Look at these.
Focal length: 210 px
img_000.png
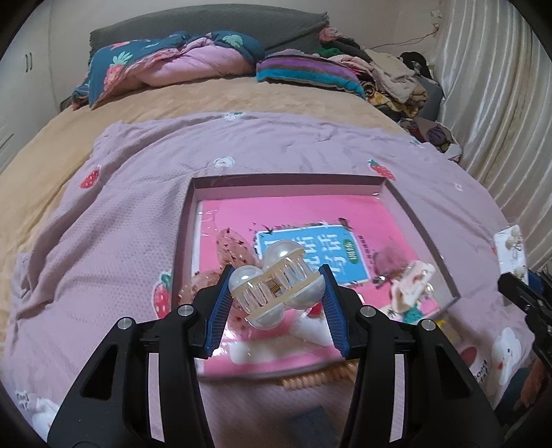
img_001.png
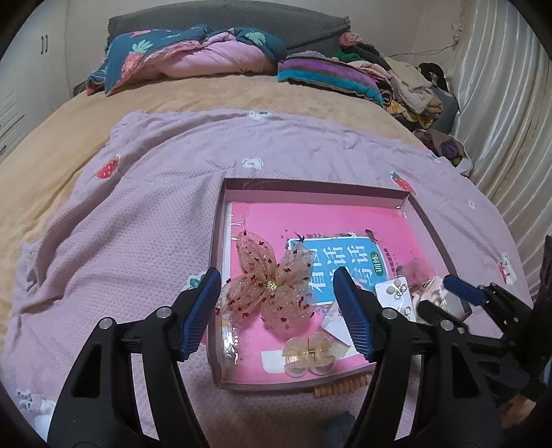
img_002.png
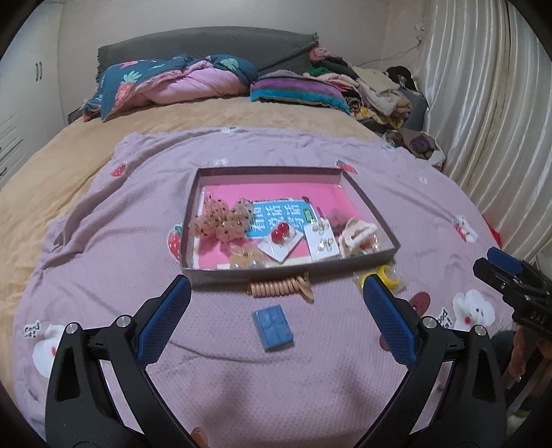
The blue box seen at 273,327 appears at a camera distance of 19.2 centimetres.
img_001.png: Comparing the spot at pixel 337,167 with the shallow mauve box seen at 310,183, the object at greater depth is the spot at pixel 337,167.
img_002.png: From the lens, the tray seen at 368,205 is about 35.7 centimetres away.
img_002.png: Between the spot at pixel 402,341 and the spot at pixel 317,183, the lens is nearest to the spot at pixel 402,341.
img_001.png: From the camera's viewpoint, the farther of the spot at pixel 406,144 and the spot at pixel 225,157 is the spot at pixel 406,144.
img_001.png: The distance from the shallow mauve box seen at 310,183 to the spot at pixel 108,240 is 26.6 centimetres.
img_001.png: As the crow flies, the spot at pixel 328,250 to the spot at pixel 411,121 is 170.2 centimetres.
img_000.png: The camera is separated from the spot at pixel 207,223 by 25.2 centimetres.
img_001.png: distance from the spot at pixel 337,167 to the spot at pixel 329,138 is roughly 12.1 centimetres
